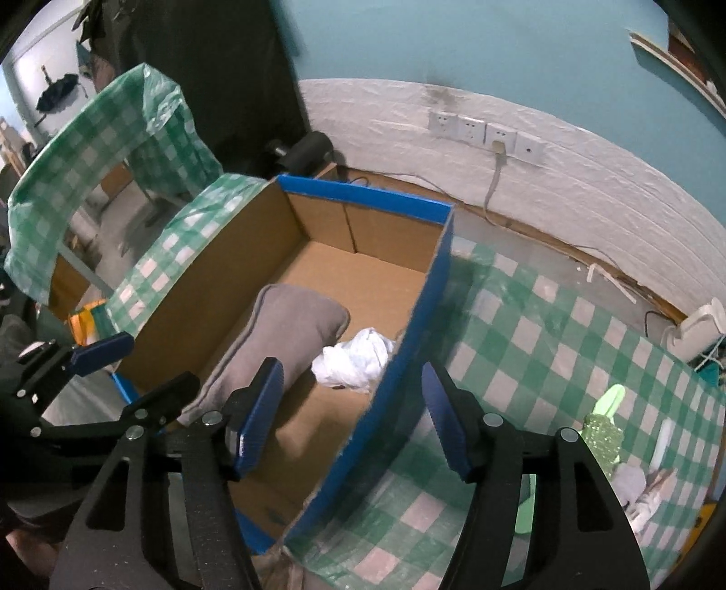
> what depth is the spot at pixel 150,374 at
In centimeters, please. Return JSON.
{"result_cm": 23.7}
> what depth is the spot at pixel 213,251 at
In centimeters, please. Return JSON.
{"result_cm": 28.0}
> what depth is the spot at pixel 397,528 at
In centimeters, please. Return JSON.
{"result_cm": 18.2}
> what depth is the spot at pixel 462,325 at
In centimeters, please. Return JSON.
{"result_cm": 27.0}
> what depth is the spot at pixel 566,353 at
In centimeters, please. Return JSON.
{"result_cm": 23.9}
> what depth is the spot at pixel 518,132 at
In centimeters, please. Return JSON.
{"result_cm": 54.2}
